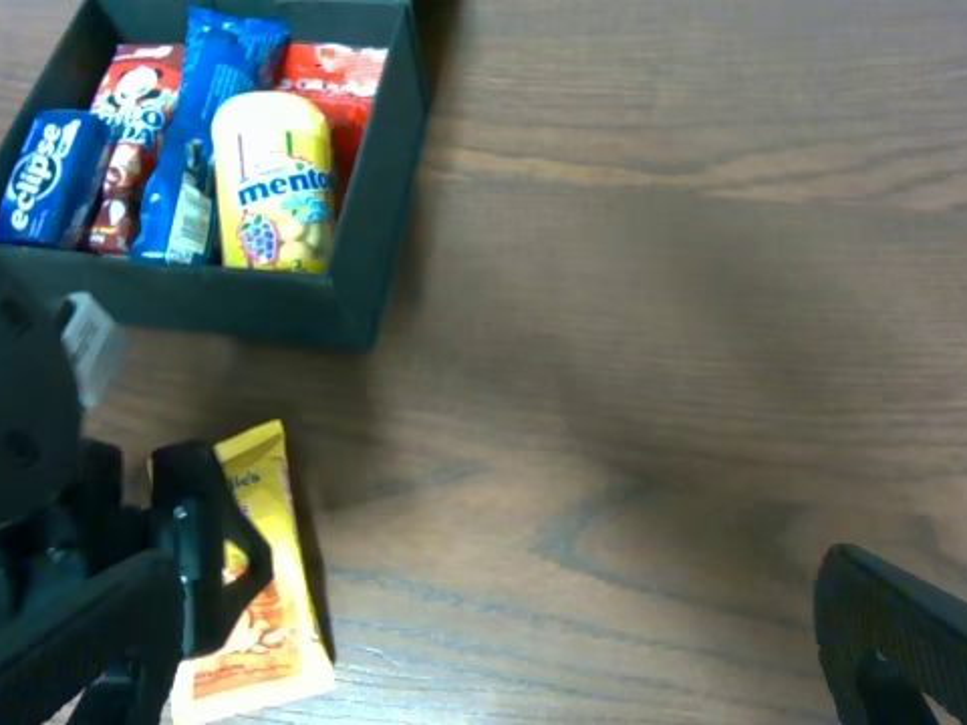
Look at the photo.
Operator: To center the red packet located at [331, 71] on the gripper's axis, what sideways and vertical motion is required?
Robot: 9.6 centimetres left and 6.6 centimetres up.
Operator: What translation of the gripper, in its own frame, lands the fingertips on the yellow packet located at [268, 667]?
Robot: 9.6 centimetres left, 16.7 centimetres down and 12.8 centimetres forward.
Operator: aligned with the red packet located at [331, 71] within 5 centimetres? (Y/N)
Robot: N.
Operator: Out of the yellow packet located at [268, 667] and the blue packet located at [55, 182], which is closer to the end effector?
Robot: yellow packet
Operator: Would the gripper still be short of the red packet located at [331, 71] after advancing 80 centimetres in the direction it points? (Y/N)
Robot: N.
